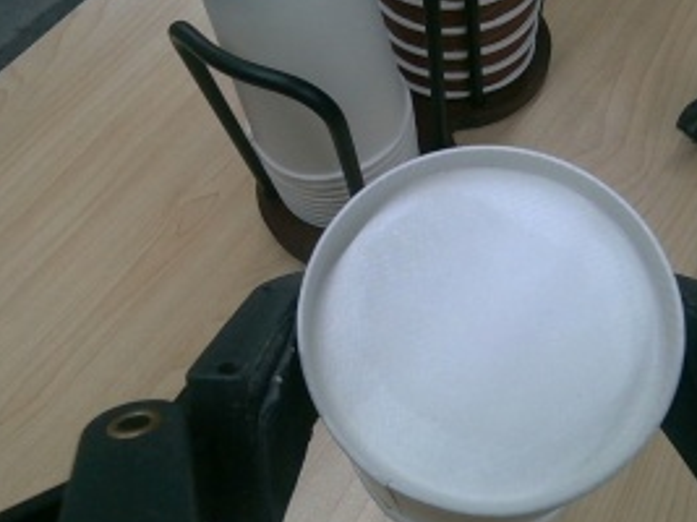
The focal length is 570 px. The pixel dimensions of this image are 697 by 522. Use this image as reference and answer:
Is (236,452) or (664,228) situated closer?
(236,452)

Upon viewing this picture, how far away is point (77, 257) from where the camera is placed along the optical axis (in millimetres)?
319

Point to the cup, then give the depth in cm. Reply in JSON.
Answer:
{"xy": [492, 324], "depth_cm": 8.0}

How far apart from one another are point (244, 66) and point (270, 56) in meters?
0.02

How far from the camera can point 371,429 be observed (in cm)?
7.6

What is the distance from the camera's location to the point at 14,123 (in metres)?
0.37

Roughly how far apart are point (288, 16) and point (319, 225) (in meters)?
0.12

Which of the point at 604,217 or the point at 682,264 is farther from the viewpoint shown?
the point at 682,264

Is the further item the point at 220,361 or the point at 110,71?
the point at 110,71

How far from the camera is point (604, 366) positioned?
0.245ft

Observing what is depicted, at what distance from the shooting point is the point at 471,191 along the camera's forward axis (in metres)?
0.09

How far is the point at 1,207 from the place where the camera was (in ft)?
1.12

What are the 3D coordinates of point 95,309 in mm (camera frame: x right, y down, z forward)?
(-127, 25, 303)

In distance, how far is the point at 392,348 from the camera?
81mm

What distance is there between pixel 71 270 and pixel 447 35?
0.23m

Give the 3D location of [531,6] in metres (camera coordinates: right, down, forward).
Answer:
(0.090, -0.124, 0.270)

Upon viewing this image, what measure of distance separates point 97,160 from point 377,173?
7.25 inches

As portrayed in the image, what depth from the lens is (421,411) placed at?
0.08m
